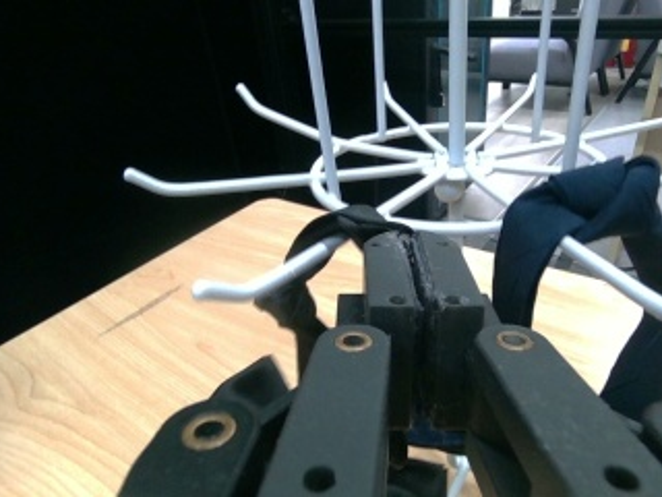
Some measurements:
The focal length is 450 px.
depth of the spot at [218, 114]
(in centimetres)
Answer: 132.7
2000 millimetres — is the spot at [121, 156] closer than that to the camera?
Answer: yes
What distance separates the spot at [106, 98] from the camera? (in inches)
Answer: 42.2
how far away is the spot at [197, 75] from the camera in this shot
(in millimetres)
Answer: 1243
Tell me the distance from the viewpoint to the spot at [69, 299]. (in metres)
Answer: 1.121
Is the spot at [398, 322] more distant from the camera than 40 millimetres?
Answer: yes
